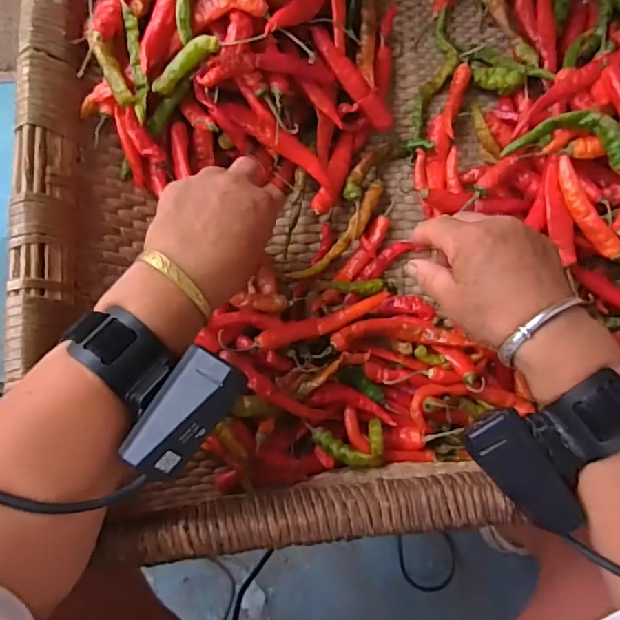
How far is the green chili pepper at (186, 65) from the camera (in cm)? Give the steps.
Opposite edges: (152, 91), (215, 36)
True span ≈ 6.0 cm
Span in pixels = sqrt((215 - 152)^2 + (91 - 36)^2) = 84 px
Focal length ≈ 550 px
Distance = focal length * true span / span in pixels = 550 * 6.0 / 84 = 39.3 cm
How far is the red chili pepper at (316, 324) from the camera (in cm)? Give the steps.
Opposite edges: (254, 341), (386, 301)
True span ≈ 10.5 cm
Span in pixels = sqrt((386 - 254)^2 + (341 - 301)^2) = 138 px
Distance = focal length * true span / span in pixels = 550 * 10.5 / 138 = 41.8 cm
